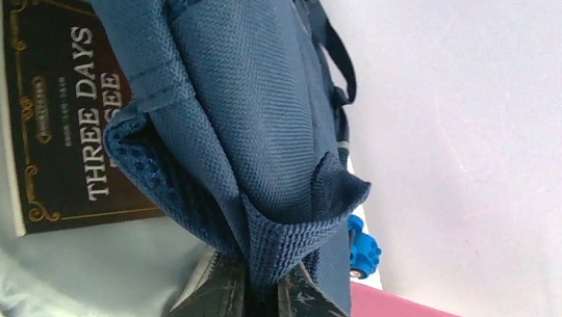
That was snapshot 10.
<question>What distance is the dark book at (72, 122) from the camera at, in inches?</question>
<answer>roughly 10.6 in</answer>
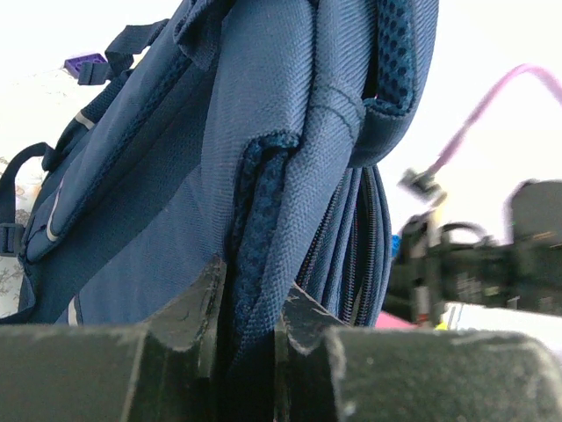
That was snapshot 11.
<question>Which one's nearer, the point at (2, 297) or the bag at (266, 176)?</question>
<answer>the bag at (266, 176)</answer>
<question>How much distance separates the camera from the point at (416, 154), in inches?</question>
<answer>roughly 30.4 in</answer>
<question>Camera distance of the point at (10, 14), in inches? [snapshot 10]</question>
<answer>roughly 10.0 in</answer>
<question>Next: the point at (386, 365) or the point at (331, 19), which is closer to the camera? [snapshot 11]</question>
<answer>the point at (386, 365)</answer>
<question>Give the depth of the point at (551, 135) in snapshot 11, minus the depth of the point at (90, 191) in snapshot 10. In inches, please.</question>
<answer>14.9 in</answer>
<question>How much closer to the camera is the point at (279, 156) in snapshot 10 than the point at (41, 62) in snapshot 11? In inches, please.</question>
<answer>16.6 in</answer>
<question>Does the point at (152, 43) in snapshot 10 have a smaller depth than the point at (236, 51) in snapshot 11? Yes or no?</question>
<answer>yes</answer>
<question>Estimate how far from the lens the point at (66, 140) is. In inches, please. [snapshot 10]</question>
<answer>roughly 10.5 in</answer>
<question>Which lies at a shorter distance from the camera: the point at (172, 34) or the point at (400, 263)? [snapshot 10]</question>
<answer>the point at (172, 34)</answer>
